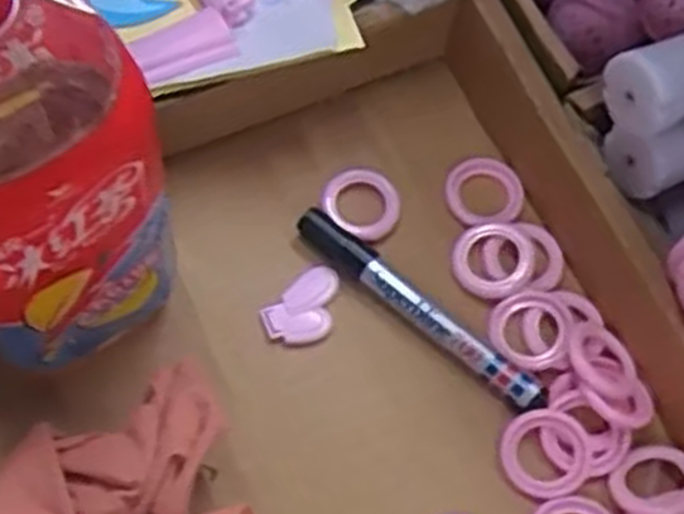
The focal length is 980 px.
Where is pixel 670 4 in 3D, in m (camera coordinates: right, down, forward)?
(0.139, -0.107, 0.445)

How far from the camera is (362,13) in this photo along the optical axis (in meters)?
0.467

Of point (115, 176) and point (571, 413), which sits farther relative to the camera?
point (571, 413)

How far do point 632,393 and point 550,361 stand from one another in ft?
0.120

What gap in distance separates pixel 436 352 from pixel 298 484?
87 mm

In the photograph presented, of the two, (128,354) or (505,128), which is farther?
(505,128)

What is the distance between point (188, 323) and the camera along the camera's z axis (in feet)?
1.450

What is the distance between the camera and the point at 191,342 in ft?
1.444

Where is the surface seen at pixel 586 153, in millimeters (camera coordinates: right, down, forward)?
(105, -44, 445)

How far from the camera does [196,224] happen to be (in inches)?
18.49

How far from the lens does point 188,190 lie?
47.4 cm

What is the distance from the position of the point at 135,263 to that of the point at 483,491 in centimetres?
17.9

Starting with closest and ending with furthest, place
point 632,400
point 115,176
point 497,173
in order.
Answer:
point 115,176, point 632,400, point 497,173

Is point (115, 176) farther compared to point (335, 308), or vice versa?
point (335, 308)

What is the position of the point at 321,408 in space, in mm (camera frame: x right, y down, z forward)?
(-9, 67, 435)

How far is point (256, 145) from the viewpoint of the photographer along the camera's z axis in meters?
0.485

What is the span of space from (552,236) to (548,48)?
0.088 meters

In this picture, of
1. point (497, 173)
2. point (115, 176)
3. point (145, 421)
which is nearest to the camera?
point (115, 176)

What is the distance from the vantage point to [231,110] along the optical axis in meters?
0.461

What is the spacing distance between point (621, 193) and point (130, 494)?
0.244 metres

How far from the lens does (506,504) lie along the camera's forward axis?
0.422 metres

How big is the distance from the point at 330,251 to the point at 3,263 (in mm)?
179

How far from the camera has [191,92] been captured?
433 millimetres
